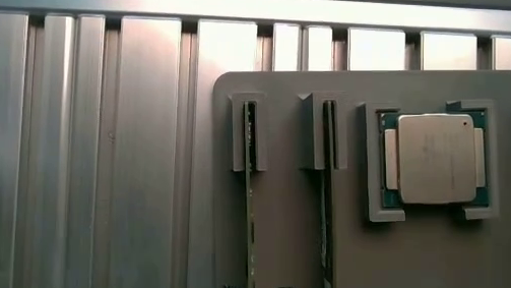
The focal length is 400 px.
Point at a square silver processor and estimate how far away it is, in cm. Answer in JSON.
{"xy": [437, 152], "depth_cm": 18.9}
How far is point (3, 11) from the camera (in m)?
0.206
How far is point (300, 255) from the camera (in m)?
0.198
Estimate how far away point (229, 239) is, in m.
0.200
